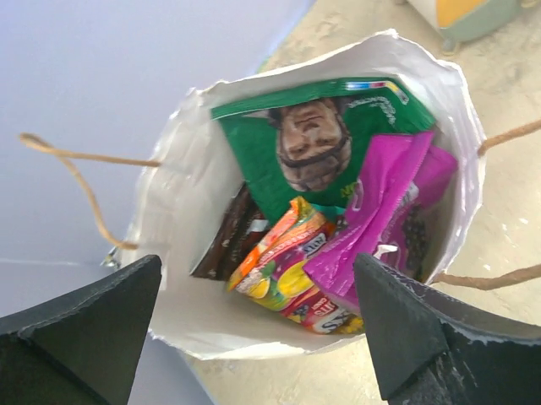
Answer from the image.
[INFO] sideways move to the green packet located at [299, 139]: Right by 0.033 m.
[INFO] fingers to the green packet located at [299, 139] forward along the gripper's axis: 0.175 m.
